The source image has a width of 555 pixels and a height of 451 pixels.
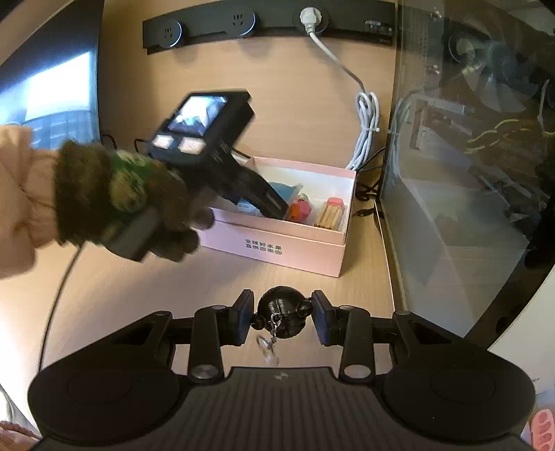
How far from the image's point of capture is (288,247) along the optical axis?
1.083 ft

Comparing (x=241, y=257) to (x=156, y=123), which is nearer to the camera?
(x=241, y=257)

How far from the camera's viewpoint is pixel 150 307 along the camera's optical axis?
28.0 cm

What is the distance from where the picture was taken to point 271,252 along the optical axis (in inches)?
13.54

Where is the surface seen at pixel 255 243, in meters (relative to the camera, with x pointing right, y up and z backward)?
(-0.049, 0.004, -0.342)

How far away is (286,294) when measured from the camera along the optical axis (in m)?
0.132

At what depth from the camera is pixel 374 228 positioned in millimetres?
430

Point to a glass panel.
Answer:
(468, 156)

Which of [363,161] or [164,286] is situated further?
[363,161]

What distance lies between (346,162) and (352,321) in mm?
449

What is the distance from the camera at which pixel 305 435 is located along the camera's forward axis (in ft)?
0.134

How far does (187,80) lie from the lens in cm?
41.9

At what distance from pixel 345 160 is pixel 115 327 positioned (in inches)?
18.48

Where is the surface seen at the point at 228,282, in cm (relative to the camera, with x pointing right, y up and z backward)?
(-8.1, -4.5, -32.1)

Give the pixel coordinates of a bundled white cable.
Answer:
(367,132)

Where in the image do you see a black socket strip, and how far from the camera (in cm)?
[271, 24], 32.4 cm

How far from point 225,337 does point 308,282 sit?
0.238 m

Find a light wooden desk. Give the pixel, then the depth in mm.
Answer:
(312, 115), 441 mm

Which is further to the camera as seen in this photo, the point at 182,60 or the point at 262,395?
the point at 182,60

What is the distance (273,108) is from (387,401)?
0.495 m

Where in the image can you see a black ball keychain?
(283,312)

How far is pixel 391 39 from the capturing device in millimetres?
310
